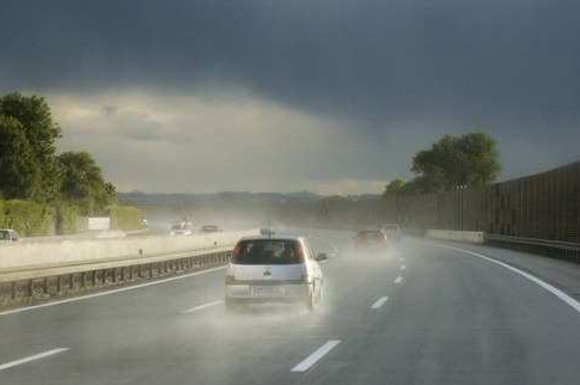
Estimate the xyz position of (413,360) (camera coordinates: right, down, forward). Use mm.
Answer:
(1411, 1924, 11197)

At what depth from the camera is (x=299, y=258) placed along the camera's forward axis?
1662 cm

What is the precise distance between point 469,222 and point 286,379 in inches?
2816

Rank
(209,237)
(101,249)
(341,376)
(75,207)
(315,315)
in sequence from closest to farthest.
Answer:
(341,376) → (315,315) → (101,249) → (209,237) → (75,207)

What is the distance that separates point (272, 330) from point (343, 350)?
2756 millimetres

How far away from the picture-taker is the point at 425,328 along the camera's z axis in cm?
1479

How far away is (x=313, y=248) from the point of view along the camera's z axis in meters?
57.6

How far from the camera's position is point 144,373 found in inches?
404

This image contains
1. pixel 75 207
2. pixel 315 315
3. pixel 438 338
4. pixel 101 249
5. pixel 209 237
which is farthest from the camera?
pixel 75 207

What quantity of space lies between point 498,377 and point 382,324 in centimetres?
534

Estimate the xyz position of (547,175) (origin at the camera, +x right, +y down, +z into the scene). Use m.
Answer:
(13.58, -0.92, 51.49)

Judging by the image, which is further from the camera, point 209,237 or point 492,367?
point 209,237

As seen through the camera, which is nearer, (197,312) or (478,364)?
(478,364)

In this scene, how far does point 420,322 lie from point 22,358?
6.67m

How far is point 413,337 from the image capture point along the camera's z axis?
1351 cm

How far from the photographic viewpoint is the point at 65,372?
10.4 m

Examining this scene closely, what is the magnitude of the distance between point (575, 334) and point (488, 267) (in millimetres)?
20753

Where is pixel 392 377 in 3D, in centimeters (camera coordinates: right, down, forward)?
(104, 188, 993)

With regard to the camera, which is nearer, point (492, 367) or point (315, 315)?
point (492, 367)

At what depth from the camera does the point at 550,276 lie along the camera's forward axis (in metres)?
28.7

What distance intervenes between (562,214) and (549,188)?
15.2ft

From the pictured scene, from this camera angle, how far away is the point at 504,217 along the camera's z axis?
64988 millimetres

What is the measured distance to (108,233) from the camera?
77.0 meters
